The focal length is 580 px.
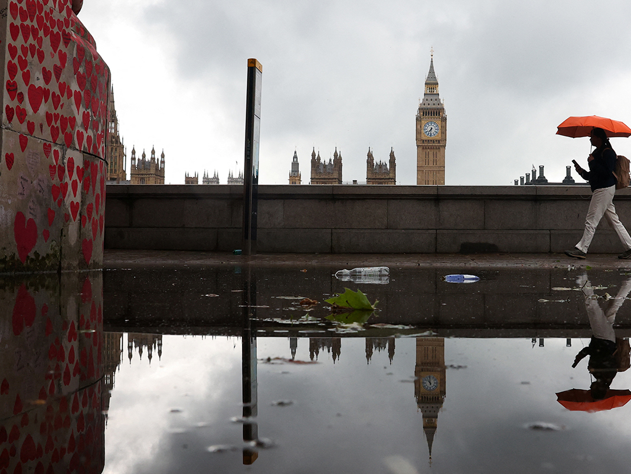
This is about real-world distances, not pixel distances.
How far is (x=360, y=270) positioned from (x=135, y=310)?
10.00 feet

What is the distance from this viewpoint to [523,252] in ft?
35.3

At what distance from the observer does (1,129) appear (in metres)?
4.28

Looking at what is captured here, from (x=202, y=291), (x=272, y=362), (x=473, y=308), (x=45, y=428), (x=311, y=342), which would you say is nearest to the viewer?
(x=45, y=428)

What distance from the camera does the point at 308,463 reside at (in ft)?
3.37

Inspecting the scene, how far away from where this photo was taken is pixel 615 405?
1384 millimetres

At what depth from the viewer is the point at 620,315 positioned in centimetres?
297

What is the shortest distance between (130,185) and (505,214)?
709 centimetres

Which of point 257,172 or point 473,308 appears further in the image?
point 257,172

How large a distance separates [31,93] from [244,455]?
4406 mm

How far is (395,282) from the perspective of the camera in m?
5.07

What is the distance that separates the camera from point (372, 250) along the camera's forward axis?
35.6ft

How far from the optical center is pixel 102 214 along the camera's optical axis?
5.93 metres

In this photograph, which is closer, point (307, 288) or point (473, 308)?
point (473, 308)

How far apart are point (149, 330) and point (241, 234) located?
7975 mm

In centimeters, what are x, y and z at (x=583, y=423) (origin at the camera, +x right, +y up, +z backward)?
(58, -41, -124)

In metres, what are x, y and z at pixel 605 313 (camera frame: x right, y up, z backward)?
(1.56, -0.41, -3.05)

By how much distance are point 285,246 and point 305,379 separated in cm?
932

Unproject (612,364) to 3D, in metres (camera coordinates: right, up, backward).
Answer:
(0.97, -0.42, -1.85)

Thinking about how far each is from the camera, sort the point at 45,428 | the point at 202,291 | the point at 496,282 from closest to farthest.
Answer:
the point at 45,428
the point at 202,291
the point at 496,282

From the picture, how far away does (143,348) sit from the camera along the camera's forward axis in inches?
83.1

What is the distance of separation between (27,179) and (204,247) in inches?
250

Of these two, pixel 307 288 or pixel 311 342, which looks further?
pixel 307 288
